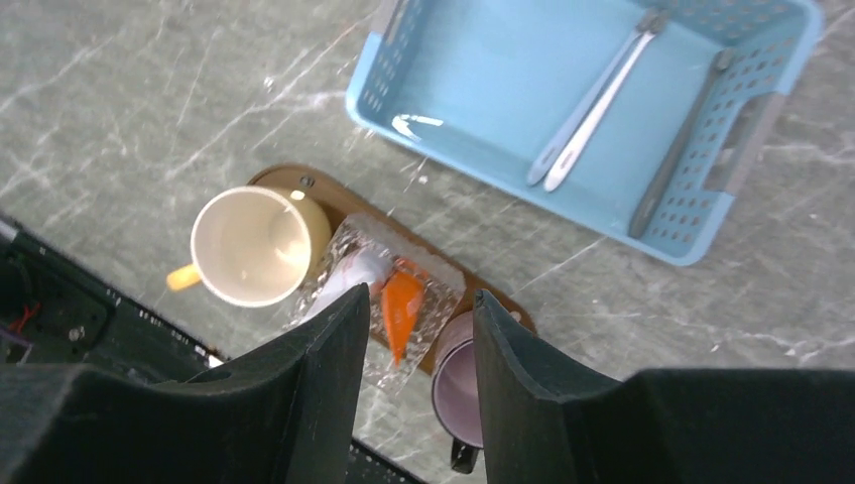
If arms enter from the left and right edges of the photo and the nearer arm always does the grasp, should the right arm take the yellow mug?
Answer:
No.
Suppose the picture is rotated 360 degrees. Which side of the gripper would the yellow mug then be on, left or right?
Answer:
Left.
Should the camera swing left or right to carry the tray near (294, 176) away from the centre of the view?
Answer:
Right.
